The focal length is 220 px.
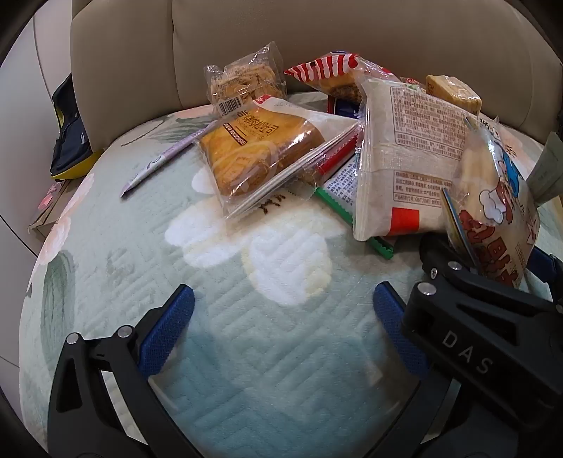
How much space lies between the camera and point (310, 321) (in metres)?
0.097

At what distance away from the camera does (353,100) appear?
0.180 meters

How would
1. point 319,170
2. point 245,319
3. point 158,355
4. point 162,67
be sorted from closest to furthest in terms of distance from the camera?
point 158,355
point 245,319
point 319,170
point 162,67

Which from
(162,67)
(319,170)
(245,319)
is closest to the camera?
(245,319)

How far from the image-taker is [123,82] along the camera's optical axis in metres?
0.221

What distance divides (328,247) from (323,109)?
0.646 ft

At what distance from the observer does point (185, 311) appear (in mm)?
98

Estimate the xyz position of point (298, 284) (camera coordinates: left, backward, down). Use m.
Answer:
(-0.008, -0.110, 0.028)

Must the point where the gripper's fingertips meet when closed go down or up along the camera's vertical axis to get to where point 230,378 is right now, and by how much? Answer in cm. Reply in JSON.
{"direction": "down", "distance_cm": 3.3}

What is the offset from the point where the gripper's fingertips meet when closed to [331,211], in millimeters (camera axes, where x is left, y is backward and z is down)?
(-32, -6, -46)

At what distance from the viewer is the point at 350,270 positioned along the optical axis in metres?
0.112

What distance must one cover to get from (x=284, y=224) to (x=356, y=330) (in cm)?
7.5

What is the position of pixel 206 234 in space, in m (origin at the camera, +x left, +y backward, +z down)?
(0.050, -0.137, 0.003)

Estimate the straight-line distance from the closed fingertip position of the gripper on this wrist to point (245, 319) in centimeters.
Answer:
3.6

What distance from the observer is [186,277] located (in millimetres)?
118

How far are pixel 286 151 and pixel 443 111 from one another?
0.108 metres

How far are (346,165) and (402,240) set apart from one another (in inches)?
2.54

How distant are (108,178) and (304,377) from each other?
292 millimetres

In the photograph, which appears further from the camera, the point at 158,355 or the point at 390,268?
the point at 390,268

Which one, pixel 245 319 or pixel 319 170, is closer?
pixel 245 319

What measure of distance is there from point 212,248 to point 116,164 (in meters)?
0.226

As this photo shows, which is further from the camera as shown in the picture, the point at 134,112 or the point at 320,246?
the point at 134,112

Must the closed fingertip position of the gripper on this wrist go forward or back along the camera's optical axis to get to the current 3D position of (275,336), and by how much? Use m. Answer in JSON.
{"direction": "back", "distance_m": 0.037}

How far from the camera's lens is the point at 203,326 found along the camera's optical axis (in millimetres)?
99

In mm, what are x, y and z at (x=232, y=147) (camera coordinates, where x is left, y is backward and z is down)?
(37, -152, -62)

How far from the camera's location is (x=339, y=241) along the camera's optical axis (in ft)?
0.407

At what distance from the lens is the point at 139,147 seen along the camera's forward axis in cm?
23.7
